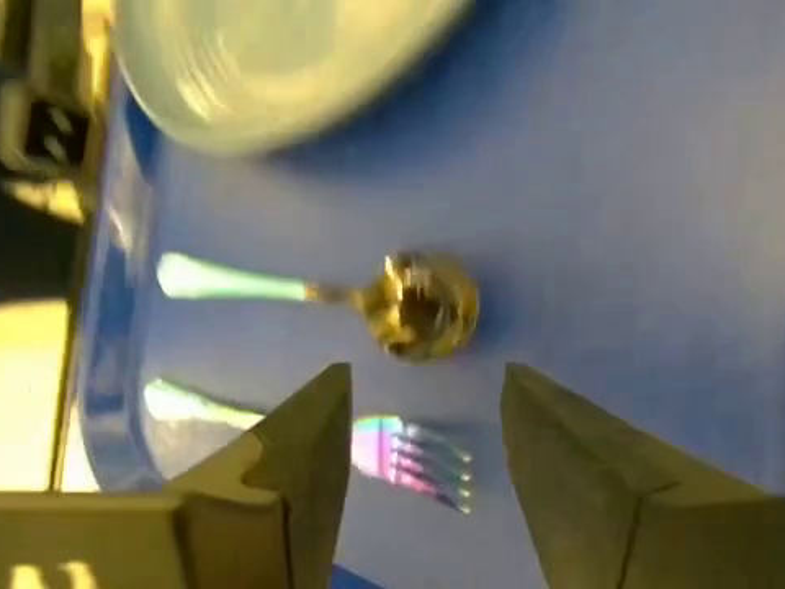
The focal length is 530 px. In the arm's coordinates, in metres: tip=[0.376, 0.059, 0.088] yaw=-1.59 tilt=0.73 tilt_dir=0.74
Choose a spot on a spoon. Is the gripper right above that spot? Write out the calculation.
Spoon: at (416, 305)
Where the gripper would land: (547, 384)
Offset right in the image ~ -0.040 m
Offset up in the image ~ 0.028 m
Image right, in the arm's axes = (cos(yaw), sin(yaw)) = (cos(-1.59), sin(-1.59)) = (-0.019, -1.000)
Image up, in the arm's axes = (-sin(yaw), cos(yaw)) = (1.000, -0.019)
Move = offset right * image right + offset up * image up = -0.040 * (-0.019, -1.000) + 0.028 * (1.000, -0.019) = (0.029, 0.039) m
Target = tip + move = (0.376, 0.059) + (0.029, 0.039) = (0.405, 0.098) m
Length of the move = sqrt(0.029**2 + 0.039**2) = 0.049 m
Lined up (within 0.02 m)? 0.049 >= 0.02, so no
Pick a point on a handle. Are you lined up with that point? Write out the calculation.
Handle: at (195, 278)
Where the gripper would land: (547, 384)
Offset right in the image ~ -0.184 m
Offset up in the image ~ 0.054 m
Image right, in the arm's axes = (cos(yaw), sin(yaw)) = (cos(-1.59), sin(-1.59)) = (-0.019, -1.000)
Image up, in the arm's axes = (-sin(yaw), cos(yaw)) = (1.000, -0.019)
Move = offset right * image right + offset up * image up = -0.184 * (-0.019, -1.000) + 0.054 * (1.000, -0.019) = (0.057, 0.183) m
Target = tip + move = (0.376, 0.059) + (0.057, 0.183) = (0.433, 0.242) m
Length of the move = sqrt(0.057**2 + 0.183**2) = 0.192 m
Lined up (within 0.02 m)? 0.192 >= 0.02, so no
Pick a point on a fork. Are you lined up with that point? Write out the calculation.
Fork: at (406, 455)
Where the gripper would land: (547, 384)
Offset right in the image ~ -0.058 m
Offset up in the image ~ -0.029 m
Image right, in the arm's axes = (cos(yaw), sin(yaw)) = (cos(-1.59), sin(-1.59)) = (-0.019, -1.000)
Image up, in the arm's axes = (-sin(yaw), cos(yaw)) = (1.000, -0.019)
Move = offset right * image right + offset up * image up = -0.058 * (-0.019, -1.000) + (-0.029) * (1.000, -0.019) = (-0.028, 0.059) m
Target = tip + move = (0.376, 0.059) + (-0.028, 0.059) = (0.348, 0.118) m
Length of the move = sqrt((-0.028)**2 + 0.059**2) = 0.065 m
Lined up (within 0.02 m)? 0.065 >= 0.02, so no
